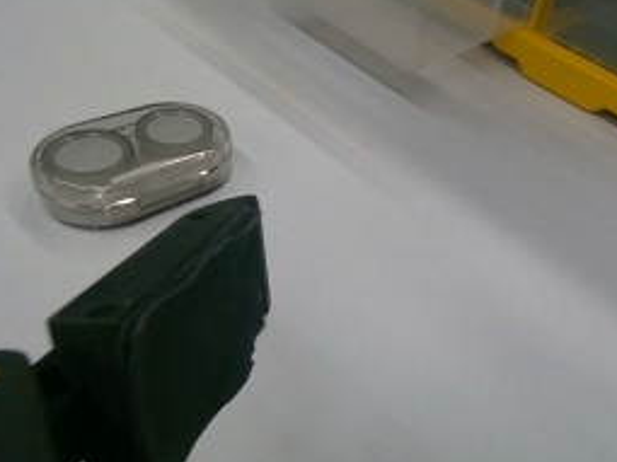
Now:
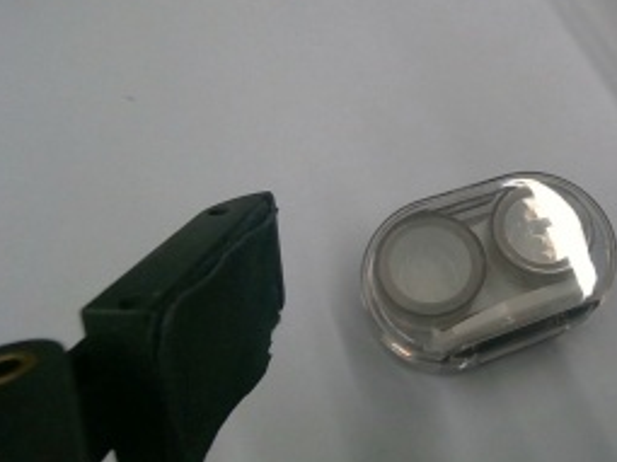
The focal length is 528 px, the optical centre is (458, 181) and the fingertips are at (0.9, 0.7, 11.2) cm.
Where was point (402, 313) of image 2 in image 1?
[65, 175]
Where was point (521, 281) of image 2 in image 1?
[161, 154]
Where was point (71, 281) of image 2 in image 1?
out of view
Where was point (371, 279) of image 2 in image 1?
[39, 167]
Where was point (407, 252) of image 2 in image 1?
[69, 151]
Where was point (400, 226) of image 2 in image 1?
[61, 138]
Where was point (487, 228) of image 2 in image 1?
[134, 133]
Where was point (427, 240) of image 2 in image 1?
[84, 144]
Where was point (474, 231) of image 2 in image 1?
[124, 135]
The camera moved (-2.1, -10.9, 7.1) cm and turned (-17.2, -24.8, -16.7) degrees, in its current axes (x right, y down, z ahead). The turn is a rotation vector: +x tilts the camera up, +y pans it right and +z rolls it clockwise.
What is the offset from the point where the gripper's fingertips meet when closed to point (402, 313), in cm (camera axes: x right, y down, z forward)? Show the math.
Match in image 1: (65, 175)
Lens distortion: small
Corrected for the turn = (65, 175) rotated by (17.2, 24.8, 16.7) degrees = (368, -44)
Parallax in y = -44 − 313 = -357 px
Pixels from centre = -44 − 181 = -225 px
Depth = (focal length × move down − pixels from centre × move ahead) / parallax = (528 × (-10.9) − (-225) × 7.1) / (-357) = (-5755.2 − (-1597.5)) / (-357) = -4157.7 / (-357) = 11.6 cm
Right of the camera = (x − centre x) × depth / focal length = (402 − 458) × 11.6 / 528 = -1.2 cm
Down from the camera = (y − centre y) × depth / focal length = (313 − 181) × 11.6 / 528 = 2.9 cm
Offset = (right, down, depth) − fingertips = (-1.2, 2.9, 11.6) − (0.9, 0.7, 11.2) = (-2.1, 2.2, 0.4) cm
Between the fingers? no
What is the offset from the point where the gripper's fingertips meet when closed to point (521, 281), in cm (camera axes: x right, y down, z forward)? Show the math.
Match in image 1: (161, 154)
Lens distortion: small
Corrected for the turn = (161, 154) rotated by (17.2, 24.8, 16.7) degrees = (444, -48)
Parallax in y = -48 − 281 = -329 px
Pixels from centre = -48 − 181 = -229 px
Depth = (focal length × move down − pixels from centre × move ahead) / parallax = (528 × (-10.9) − (-229) × 7.1) / (-329) = (-5755.2 − (-1625.9)) / (-329) = -4129.3 / (-329) = 12.6 cm
Right of the camera = (x − centre x) × depth / focal length = (521 − 458) × 12.6 / 528 = 1.5 cm
Down from the camera = (y − centre y) × depth / focal length = (281 − 181) × 12.6 / 528 = 2.4 cm
Offset = (right, down, depth) − fingertips = (1.5, 2.4, 12.6) − (0.9, 0.7, 11.2) = (0.6, 1.7, 1.4) cm
Between the fingers? no
